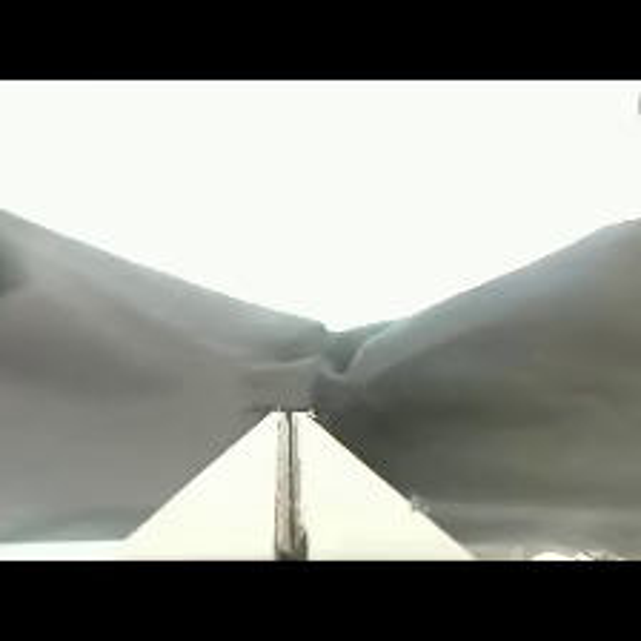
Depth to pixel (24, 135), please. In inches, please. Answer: 13.7 in
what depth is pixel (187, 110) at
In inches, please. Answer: 16.4 in
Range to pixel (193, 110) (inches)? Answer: 16.5 in
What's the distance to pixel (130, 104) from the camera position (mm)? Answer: 391 mm
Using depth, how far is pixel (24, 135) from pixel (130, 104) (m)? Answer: 0.068 m
